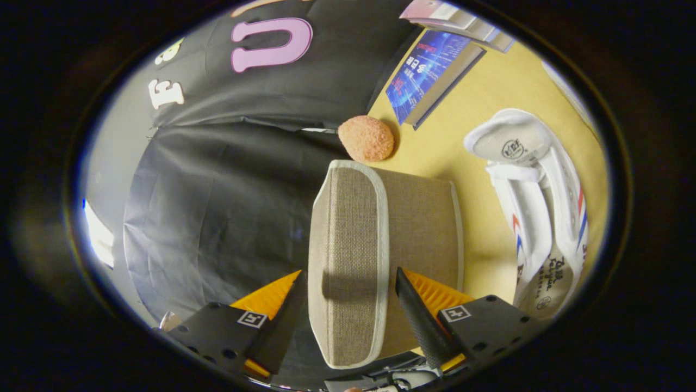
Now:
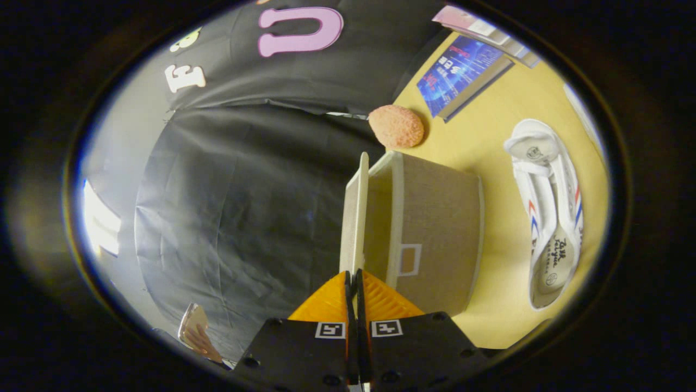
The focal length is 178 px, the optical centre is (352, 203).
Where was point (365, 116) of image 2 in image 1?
[335, 130]
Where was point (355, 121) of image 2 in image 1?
[329, 137]
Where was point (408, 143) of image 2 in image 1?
[376, 156]
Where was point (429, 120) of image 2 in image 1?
[399, 129]
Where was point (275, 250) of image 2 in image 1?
[254, 271]
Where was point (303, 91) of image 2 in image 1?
[277, 108]
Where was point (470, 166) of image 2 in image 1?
[441, 174]
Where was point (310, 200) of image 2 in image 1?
[286, 219]
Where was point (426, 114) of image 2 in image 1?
[395, 123]
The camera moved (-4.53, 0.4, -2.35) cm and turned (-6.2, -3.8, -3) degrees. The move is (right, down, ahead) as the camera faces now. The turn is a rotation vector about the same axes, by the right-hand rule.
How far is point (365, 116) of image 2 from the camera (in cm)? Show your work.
Same point in image 1: (335, 130)
Lens distortion: too large to triangulate
Estimated depth ≈ 73.9 cm
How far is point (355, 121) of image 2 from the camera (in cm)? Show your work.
Same point in image 1: (329, 137)
Lens distortion: too large to triangulate
Estimated depth ≈ 74.3 cm
